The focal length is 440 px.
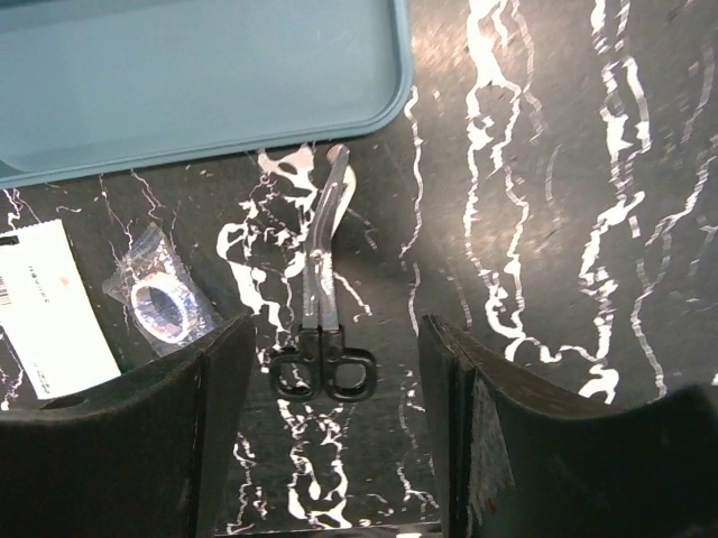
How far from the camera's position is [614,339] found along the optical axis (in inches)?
9.62

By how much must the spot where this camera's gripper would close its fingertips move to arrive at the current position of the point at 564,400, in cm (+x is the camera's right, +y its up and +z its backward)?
(4.3, -0.5, 7.5)

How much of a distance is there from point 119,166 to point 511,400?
8.43 inches

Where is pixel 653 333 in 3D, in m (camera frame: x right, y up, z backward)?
(0.163, -0.033, -0.242)

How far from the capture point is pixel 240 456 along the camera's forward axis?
280 millimetres

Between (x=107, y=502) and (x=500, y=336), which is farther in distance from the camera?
(x=500, y=336)

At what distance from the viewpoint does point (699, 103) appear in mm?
203

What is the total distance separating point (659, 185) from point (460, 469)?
19.4cm

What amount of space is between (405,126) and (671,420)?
0.192 m

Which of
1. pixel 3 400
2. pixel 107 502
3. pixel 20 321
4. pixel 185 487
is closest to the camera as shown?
pixel 107 502

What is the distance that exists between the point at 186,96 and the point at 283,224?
0.076 meters

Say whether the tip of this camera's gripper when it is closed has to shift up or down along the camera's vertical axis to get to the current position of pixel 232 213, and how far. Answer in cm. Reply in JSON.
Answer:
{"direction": "up", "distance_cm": 4.8}

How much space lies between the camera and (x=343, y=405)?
264mm

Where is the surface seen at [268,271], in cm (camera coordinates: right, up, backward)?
(-4.9, 0.1, -23.7)

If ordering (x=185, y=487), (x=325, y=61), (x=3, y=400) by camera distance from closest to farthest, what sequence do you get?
(x=185, y=487) → (x=325, y=61) → (x=3, y=400)

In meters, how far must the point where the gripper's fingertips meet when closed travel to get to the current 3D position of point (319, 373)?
0.113

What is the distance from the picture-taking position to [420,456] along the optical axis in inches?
10.83

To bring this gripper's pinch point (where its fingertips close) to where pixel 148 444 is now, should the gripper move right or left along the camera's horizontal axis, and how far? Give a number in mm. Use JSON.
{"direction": "left", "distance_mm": 25}

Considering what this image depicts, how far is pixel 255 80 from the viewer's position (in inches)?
8.10

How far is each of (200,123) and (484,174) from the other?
5.53 inches

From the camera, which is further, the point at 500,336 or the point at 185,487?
the point at 500,336

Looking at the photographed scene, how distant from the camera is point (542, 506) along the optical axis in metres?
0.061

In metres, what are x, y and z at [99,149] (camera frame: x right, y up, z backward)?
(-0.130, 0.062, -0.218)

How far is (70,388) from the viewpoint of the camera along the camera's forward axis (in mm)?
261

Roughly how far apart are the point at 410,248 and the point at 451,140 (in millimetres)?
57

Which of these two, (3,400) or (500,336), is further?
(3,400)

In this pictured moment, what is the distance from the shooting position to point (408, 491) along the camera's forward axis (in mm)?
285
